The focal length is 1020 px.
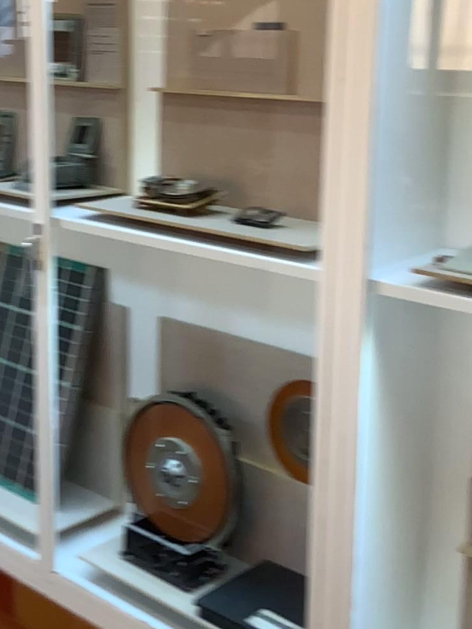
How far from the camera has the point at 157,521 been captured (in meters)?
2.75

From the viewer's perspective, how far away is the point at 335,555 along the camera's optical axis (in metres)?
2.15

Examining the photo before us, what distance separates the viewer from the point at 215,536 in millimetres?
2766

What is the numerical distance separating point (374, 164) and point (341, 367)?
1.32 feet

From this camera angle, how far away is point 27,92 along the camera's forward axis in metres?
2.41

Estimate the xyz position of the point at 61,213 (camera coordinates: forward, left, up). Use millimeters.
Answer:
(2528, 436, 252)

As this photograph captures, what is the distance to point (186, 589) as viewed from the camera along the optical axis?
266 centimetres

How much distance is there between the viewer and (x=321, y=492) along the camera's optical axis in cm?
211

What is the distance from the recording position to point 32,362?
2632mm

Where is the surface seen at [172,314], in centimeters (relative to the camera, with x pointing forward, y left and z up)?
(279, 17, 0)

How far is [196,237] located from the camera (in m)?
2.31

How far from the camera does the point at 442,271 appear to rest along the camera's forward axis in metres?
1.94

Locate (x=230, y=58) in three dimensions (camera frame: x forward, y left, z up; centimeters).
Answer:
(250, 1, 63)
